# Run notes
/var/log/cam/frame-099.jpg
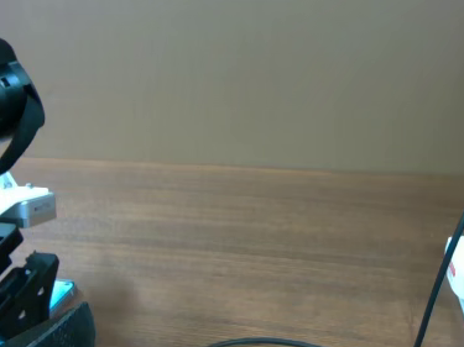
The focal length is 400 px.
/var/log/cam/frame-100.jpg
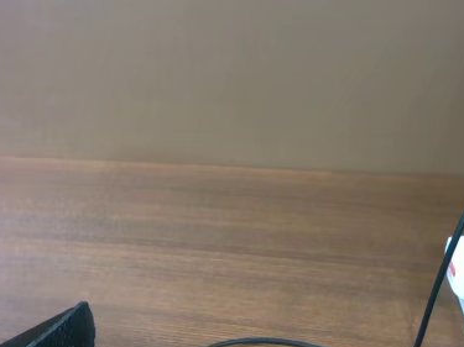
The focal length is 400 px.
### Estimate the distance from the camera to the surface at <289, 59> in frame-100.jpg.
About 57.4 cm.

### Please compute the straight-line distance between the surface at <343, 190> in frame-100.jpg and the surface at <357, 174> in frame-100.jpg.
roughly 6.1 cm

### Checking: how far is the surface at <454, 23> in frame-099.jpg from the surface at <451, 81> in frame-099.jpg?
Approximately 7.9 cm.

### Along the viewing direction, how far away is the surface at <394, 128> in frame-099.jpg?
That's 57.7 cm.

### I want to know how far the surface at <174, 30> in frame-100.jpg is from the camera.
59.7 cm from the camera.

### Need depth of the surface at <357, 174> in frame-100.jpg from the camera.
Maybe 60.5 cm.

